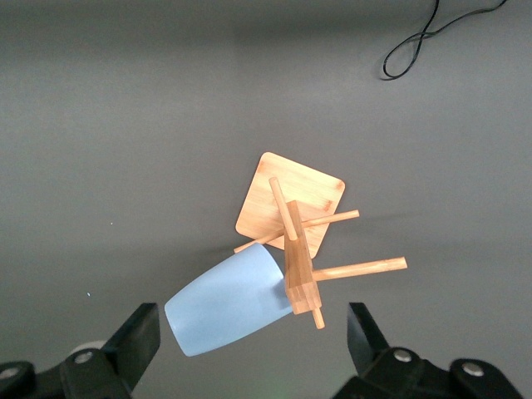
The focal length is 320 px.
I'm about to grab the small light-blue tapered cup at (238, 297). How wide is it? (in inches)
2.7 in
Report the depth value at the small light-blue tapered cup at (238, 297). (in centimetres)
29.0 cm
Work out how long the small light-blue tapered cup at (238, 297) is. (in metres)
0.109 m
